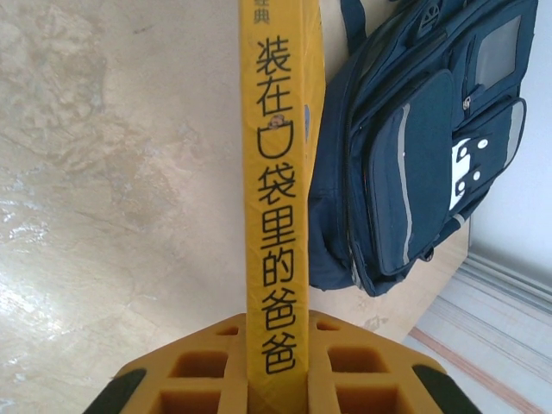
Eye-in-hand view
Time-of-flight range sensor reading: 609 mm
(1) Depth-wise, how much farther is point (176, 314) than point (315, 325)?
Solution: Around 9.4 inches.
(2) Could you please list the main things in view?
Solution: A yellow book, a dark blue backpack and orange gripper fingers
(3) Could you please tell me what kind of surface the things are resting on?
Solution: A smooth, shiny, mottled beige floor
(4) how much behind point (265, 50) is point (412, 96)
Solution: Around 10.3 inches.
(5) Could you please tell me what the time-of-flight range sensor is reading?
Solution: 609 mm
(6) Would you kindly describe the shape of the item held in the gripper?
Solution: Long, thin and rectangular
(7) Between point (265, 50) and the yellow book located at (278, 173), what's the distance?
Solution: Around 0.9 inches.
